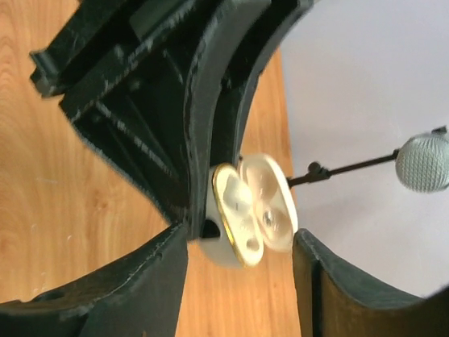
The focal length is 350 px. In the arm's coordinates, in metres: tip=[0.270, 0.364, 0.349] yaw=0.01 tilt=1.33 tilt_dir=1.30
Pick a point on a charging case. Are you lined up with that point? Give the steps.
Charging case: pixel (252, 222)
Where the gripper would land if lowered straight down: (192, 242)
Gap right in the image ≈ 0.023 m
Gap up in the image ≈ 0.011 m
Image right, in the arm's axes = (cos(yaw), sin(yaw)) = (cos(0.01), sin(0.01)) = (1.000, 0.010)
Image up, in the arm's axes = (-sin(yaw), cos(yaw)) = (-0.010, 1.000)
Move = gap right * image right + gap up * image up = 0.023 * (1.000, 0.010) + 0.011 * (-0.010, 1.000) = (0.023, 0.011) m
Goal = tip + move = (0.270, 0.364) + (0.023, 0.011) = (0.293, 0.375) m
Distance to move = sqrt(0.023^2 + 0.011^2) = 0.025 m
Lined up (within 0.02 m)? 0.025 >= 0.02, so no
